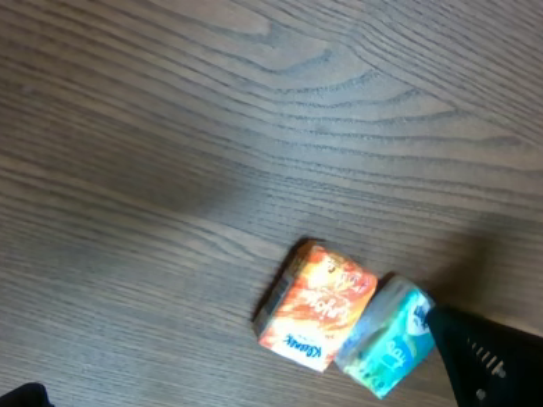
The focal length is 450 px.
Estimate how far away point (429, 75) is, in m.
0.280
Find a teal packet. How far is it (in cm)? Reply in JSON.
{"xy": [388, 346], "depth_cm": 30.2}
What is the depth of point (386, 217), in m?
0.305
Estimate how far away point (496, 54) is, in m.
0.283
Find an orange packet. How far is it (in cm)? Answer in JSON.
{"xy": [322, 291], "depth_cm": 28.3}
